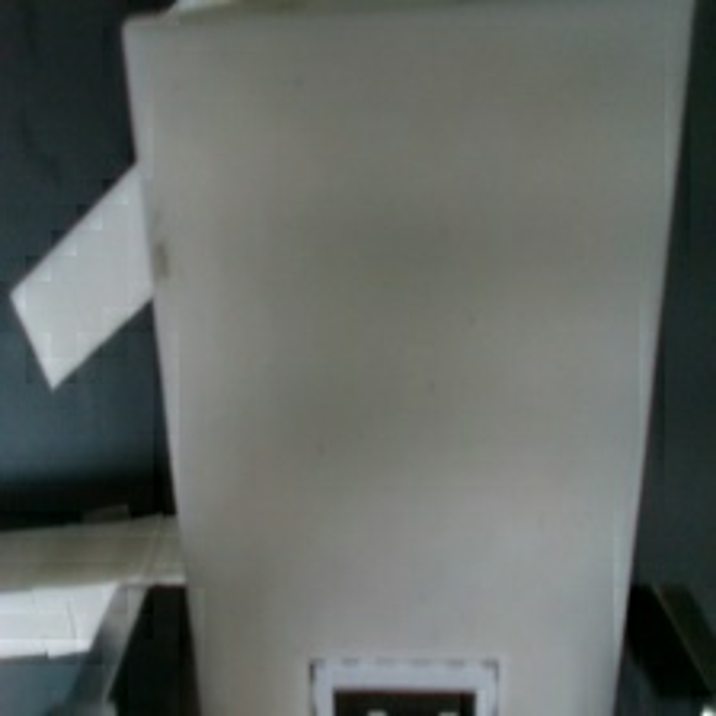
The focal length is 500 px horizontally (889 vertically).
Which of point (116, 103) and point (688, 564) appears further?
point (688, 564)

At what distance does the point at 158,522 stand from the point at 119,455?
0.027m

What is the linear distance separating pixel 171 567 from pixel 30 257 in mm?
102

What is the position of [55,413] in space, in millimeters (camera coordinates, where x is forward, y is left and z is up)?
(247, 150, -17)

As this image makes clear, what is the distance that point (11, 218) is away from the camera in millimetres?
227

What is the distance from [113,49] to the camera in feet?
0.694

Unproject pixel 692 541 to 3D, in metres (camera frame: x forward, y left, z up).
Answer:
(0.262, -0.170, -0.055)

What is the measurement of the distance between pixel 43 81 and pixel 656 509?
30.9 centimetres

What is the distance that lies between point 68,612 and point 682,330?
29.2cm

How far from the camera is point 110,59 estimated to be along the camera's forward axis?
21.2cm

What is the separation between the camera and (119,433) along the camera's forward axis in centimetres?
24.9

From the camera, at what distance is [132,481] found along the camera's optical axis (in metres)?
0.255

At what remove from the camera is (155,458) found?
0.828 ft

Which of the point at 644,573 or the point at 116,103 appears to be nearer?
the point at 116,103

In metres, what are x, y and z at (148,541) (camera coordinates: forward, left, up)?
(0.241, 0.102, -0.051)

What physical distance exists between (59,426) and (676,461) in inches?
12.00

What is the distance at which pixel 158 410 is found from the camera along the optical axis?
0.247 meters

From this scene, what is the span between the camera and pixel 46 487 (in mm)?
255

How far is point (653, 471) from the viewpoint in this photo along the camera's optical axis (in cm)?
25.3

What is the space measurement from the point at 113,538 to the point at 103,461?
0.023m
